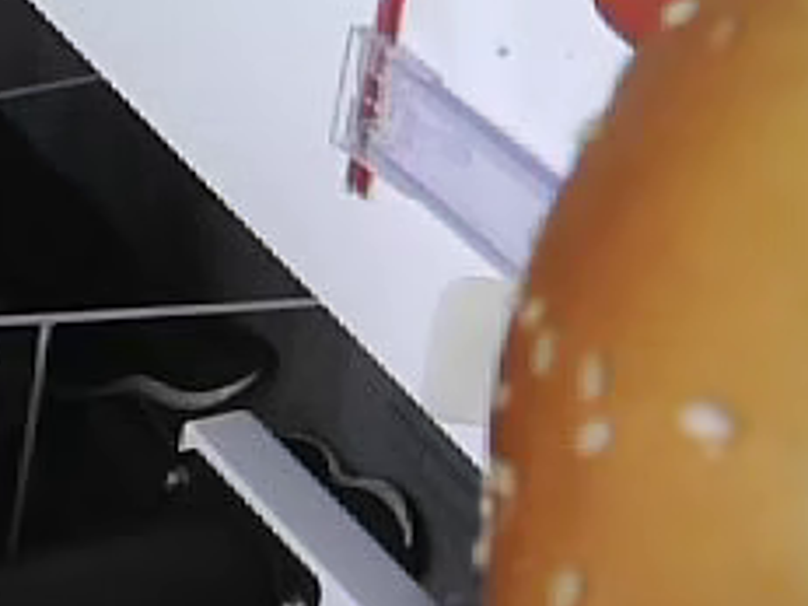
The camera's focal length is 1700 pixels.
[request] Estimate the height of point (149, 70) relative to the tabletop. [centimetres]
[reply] 0.0 cm
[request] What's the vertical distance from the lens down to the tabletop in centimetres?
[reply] 27.4 cm
